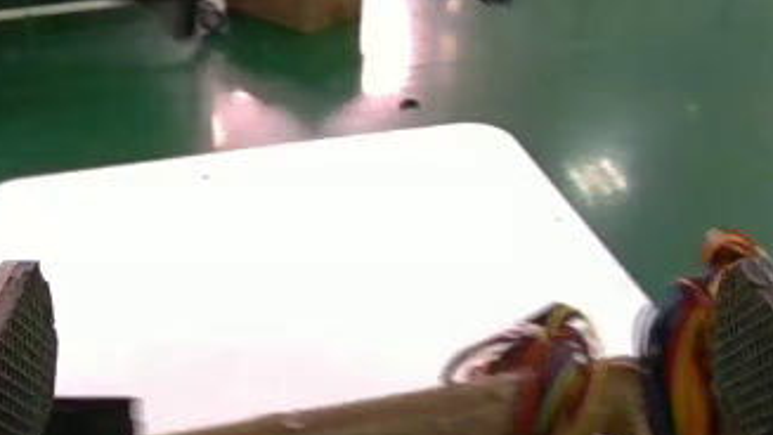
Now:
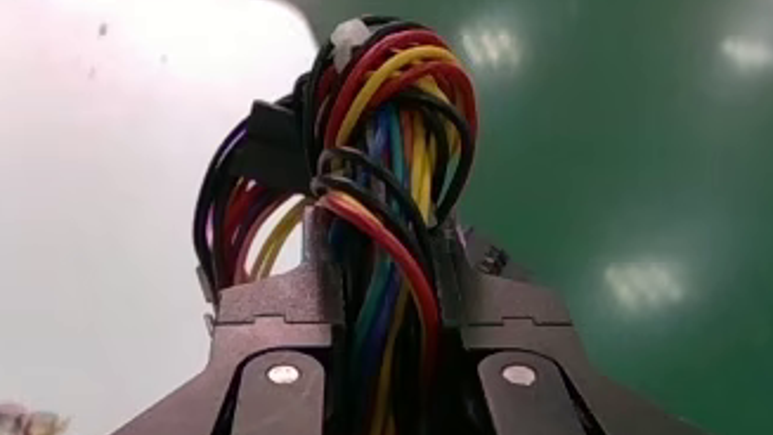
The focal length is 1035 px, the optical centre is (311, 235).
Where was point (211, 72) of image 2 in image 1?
[448, 182]
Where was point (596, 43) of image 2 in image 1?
[720, 137]
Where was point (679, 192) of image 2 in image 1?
out of view
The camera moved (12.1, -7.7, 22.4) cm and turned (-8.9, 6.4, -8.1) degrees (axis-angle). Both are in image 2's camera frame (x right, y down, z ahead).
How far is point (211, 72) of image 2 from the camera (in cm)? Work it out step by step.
In image 1: (448, 182)
Lens distortion: small
With the camera's turn undone = (448, 182) rotated by (8.9, -6.4, 8.1) degrees = (351, 32)
Shift in x = 351 - 211 = 140 px
Pixels from centre = 351 - 311 = 40 px
Depth = (focal length * move right - pixels from centre * move ahead) / shift = (1035 * 12.1 - 40 * 22.4) / 140 = (12523.5 - 896) / 140 = 11627.5 / 140 = 83.1 cm
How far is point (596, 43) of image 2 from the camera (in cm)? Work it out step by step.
In image 1: (720, 137)
Lens distortion: small
With the camera's turn undone = (720, 137) rotated by (8.9, -6.4, 8.1) degrees = (620, 29)
Shift in x = 620 - 596 = 24 px
Pixels from centre = 620 - 311 = 309 px
Depth = (focal length * move right - pixels from centre * move ahead) / shift = (1035 * 12.1 - 309 * 22.4) / 24 = (12523.5 - 6921.6) / 24 = 5601.9 / 24 = 233.4 cm
